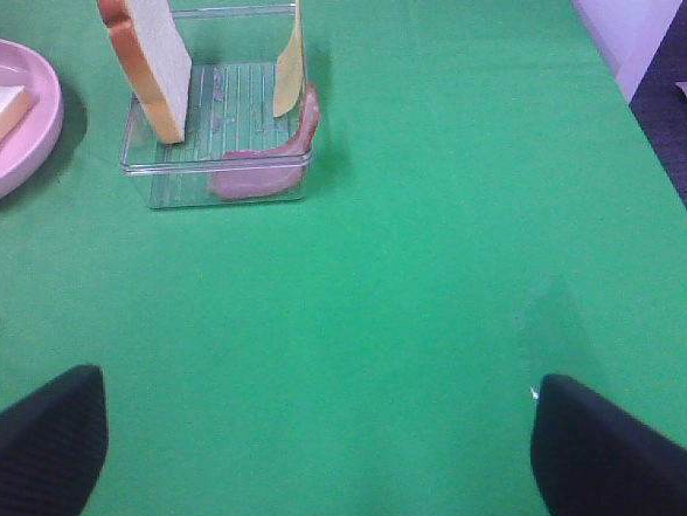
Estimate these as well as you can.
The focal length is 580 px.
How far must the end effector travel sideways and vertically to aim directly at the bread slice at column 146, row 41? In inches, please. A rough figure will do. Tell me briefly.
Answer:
5 inches to the left and 3 inches up.
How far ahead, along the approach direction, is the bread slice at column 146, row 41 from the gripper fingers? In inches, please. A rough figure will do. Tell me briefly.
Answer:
Close to 14 inches.
